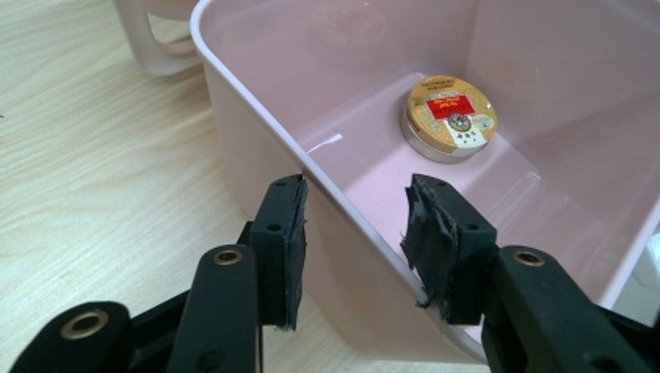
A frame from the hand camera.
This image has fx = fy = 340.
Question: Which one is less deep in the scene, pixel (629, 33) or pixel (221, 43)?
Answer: pixel (221, 43)

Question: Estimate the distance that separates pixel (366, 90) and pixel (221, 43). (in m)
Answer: 0.136 m

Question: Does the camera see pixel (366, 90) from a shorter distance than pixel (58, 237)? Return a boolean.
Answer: false

